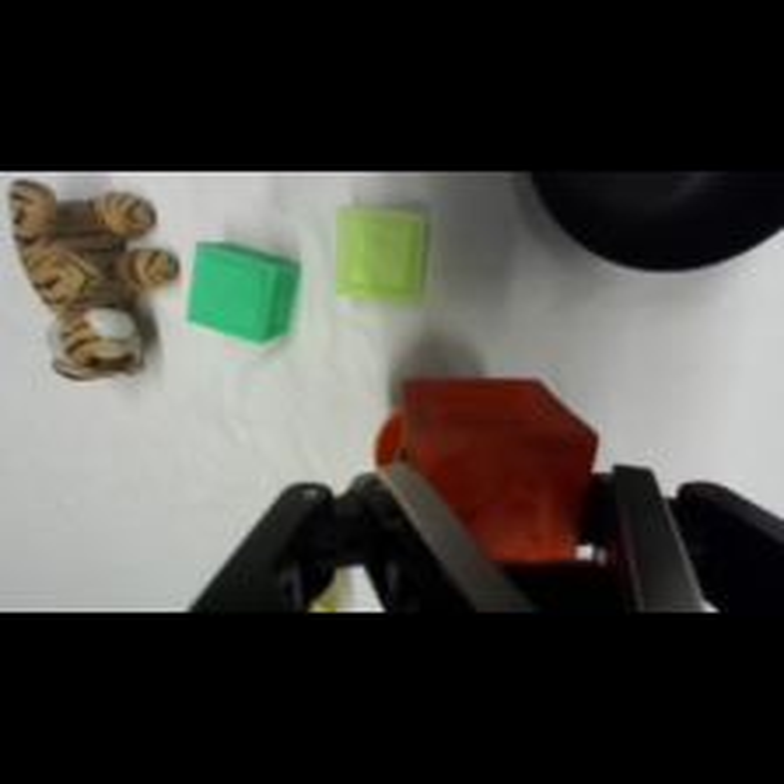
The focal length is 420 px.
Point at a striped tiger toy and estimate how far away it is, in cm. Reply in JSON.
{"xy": [89, 271], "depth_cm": 26.7}
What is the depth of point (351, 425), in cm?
35.5
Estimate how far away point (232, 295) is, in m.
0.284
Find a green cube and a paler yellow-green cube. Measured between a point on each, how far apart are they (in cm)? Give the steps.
Green cube: at (243, 292), depth ≈ 28.2 cm
Paler yellow-green cube: at (383, 253), depth ≈ 27.0 cm
Difference across the image ≈ 9.6 cm
Depth difference = 28.2 - 27.0 = 1.2 cm
Straight-line distance = √(difference across the image² + depth difference²) = √(9.6² + 1.2²) = 9.7 cm
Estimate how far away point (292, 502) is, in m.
0.105
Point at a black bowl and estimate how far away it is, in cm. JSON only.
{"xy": [666, 215], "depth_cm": 28.4}
